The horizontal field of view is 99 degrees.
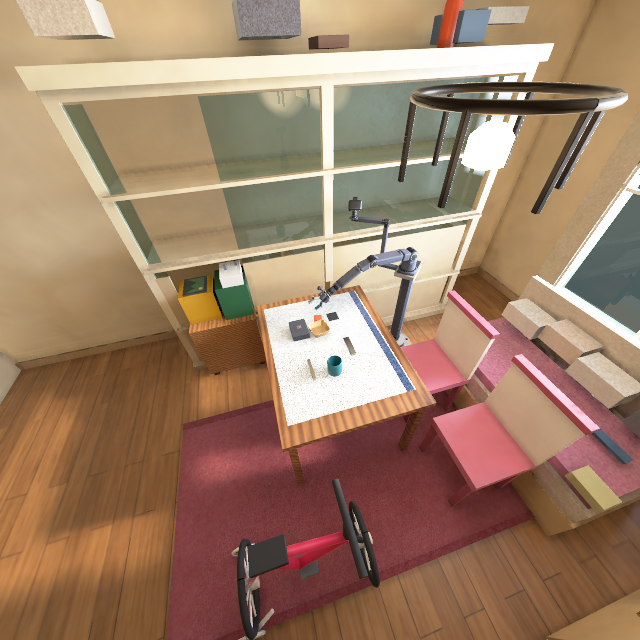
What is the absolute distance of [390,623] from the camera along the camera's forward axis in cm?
145.6

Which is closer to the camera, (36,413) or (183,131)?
(183,131)

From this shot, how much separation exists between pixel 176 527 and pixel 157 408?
987mm

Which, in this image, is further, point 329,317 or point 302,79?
point 329,317

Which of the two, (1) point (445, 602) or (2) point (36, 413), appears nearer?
(1) point (445, 602)

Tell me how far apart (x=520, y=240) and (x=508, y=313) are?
1.333 m

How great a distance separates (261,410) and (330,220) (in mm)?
1669

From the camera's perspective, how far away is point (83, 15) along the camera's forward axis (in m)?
1.165

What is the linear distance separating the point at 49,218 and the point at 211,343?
146.7 centimetres

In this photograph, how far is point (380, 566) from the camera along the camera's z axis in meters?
1.611

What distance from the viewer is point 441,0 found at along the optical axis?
5.955 feet

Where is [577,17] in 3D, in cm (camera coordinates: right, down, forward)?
(197.6, -232.1, 209.2)

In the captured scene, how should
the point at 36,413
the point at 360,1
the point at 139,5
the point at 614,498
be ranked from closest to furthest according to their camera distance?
the point at 614,498 → the point at 139,5 → the point at 360,1 → the point at 36,413

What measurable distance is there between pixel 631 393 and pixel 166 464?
10.204 ft

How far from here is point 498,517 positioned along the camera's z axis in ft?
5.775

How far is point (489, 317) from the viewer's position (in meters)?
3.089

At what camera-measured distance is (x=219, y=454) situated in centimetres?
209.9

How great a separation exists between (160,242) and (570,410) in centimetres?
283.6

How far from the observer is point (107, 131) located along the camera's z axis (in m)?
1.739

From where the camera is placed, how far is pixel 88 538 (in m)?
1.761

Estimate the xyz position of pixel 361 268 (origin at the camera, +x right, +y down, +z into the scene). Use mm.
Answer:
(283, -352, 1861)

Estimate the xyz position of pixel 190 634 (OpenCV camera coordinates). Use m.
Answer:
(-0.686, 1.665, 1.444)

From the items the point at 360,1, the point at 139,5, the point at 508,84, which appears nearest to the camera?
the point at 508,84
